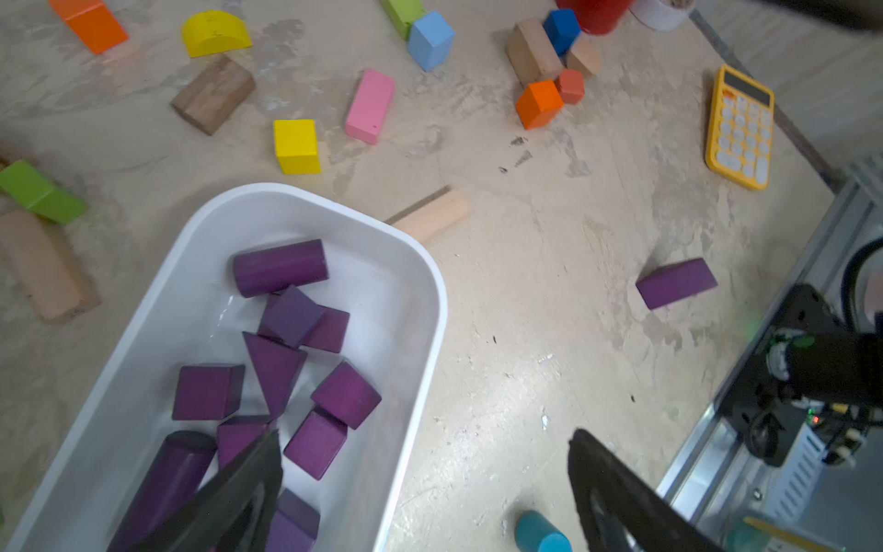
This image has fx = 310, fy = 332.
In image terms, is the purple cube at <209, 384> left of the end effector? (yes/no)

yes

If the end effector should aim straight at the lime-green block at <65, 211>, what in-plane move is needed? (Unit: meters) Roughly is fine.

left 0.25m, then up 0.02m

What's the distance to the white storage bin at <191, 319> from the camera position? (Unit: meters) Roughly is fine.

0.19m

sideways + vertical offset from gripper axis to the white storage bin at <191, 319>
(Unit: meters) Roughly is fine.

left 0.15m, then down 0.03m

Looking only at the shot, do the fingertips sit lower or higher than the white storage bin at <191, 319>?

lower

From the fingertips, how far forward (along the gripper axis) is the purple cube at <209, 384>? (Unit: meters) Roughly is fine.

0.08m

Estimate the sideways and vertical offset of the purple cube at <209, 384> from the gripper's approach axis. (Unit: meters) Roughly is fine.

left 0.13m, then down 0.06m

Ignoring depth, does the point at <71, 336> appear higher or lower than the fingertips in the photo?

higher

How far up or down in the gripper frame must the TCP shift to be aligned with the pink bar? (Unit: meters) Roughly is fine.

up 0.10m

